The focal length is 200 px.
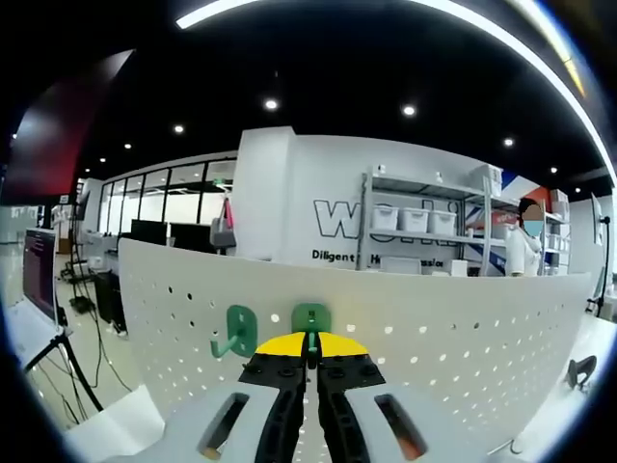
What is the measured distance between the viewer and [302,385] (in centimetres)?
7.1

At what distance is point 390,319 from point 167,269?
18.3cm

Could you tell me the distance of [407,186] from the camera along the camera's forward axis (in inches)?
81.90

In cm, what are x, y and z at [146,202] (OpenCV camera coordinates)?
(-391.5, -87.1, 358.8)

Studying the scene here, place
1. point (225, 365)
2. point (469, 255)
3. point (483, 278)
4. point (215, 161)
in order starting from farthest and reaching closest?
point (215, 161), point (469, 255), point (225, 365), point (483, 278)

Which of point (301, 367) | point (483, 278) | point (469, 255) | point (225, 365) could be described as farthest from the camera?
point (469, 255)

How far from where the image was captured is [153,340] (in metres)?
0.15

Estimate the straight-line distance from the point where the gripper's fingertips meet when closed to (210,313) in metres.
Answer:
0.09

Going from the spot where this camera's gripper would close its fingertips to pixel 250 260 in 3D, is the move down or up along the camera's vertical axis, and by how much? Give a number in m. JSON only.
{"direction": "up", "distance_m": 0.041}

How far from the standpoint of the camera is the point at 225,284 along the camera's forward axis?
0.14 m

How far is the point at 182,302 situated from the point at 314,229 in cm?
242.1

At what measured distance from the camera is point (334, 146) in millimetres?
2532

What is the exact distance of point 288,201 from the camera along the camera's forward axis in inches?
101.87

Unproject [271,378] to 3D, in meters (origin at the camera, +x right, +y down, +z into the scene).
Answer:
(-0.017, 0.058, 0.069)

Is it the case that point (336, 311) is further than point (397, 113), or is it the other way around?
point (397, 113)

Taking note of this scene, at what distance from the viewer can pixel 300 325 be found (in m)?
0.12

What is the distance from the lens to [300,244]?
257.9 cm

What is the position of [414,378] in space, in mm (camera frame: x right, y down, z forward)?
(79, 107, 115)

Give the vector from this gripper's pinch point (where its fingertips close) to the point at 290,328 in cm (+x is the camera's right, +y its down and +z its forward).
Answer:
(-2.6, 0.5, 0.1)

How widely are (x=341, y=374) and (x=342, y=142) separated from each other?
2827mm

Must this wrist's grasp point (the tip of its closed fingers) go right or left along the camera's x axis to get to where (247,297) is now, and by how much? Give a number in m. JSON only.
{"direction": "left", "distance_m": 0.056}

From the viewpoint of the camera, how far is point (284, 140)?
93.10 inches

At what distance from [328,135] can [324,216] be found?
1.15 metres

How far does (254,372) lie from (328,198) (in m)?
2.54

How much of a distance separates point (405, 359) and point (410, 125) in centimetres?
309.3

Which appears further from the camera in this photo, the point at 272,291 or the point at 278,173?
the point at 278,173
